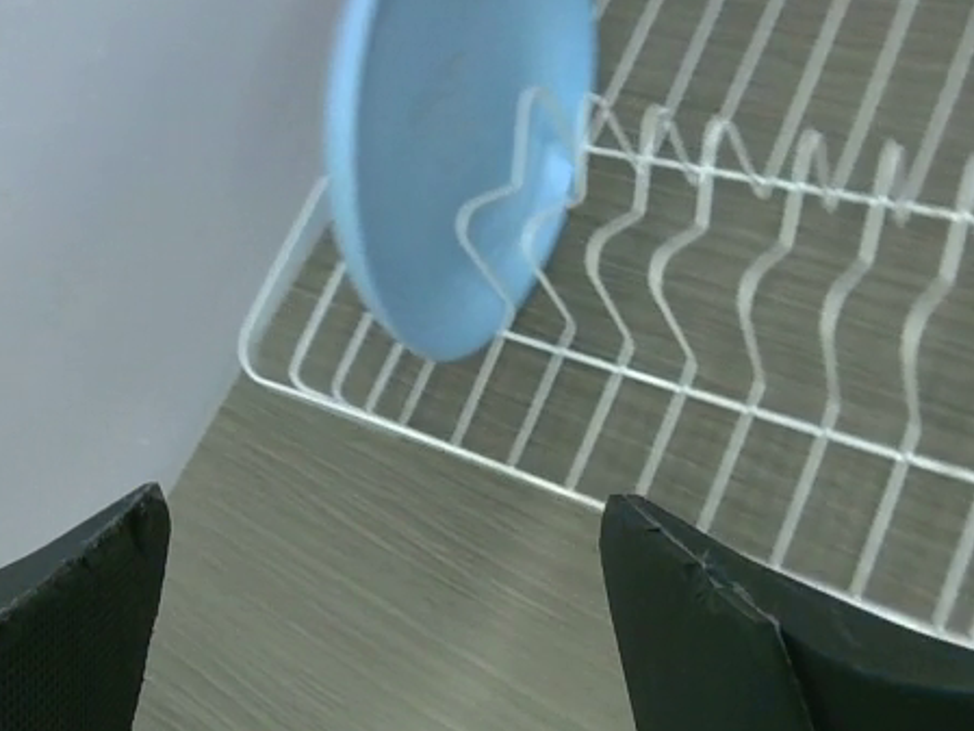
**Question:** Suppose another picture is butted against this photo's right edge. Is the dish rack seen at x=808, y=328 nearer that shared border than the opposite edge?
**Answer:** yes

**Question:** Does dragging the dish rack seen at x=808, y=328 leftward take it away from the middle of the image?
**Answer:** no

